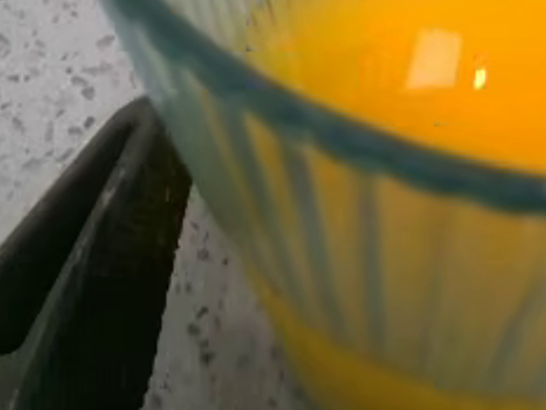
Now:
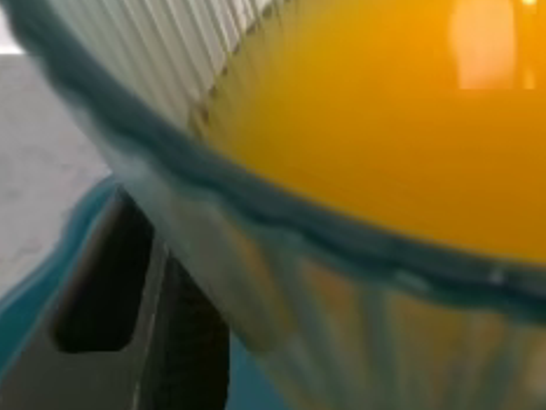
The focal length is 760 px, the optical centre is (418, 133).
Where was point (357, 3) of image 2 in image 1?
moved
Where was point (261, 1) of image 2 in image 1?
moved
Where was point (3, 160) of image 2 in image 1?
out of view
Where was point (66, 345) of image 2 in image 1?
on the gripper
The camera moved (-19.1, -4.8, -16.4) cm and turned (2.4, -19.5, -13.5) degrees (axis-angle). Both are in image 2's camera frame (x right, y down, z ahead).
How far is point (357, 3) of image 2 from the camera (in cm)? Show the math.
Match in image 1: it moved, so can't triangulate
Depth by eye ~ 12.4 cm
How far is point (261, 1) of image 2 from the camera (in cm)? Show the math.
Match in image 1: it moved, so can't triangulate
Depth by eye ~ 11.9 cm
